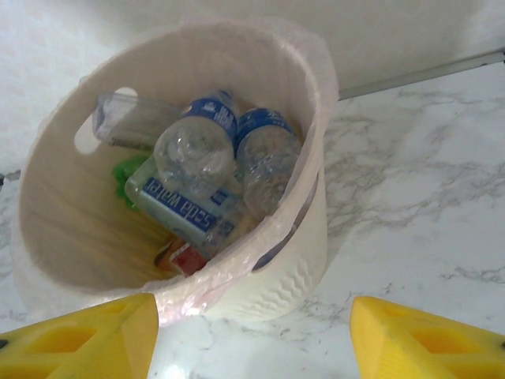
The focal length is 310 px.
[request] Does the blue-capped bottle at (193, 151) stretch wider than 4.7 cm? Return a boolean.
[reply] True
[request] Please identify which of the blue-capped bottle at (193, 151) and the blue wrap-round label at (209, 108) is nearest the camera.
[reply] The blue-capped bottle sits closer.
[request] In this picture, how far from the camera is the bin at (83, 252), in centimeters?
[reply] It's 28.6 cm away.
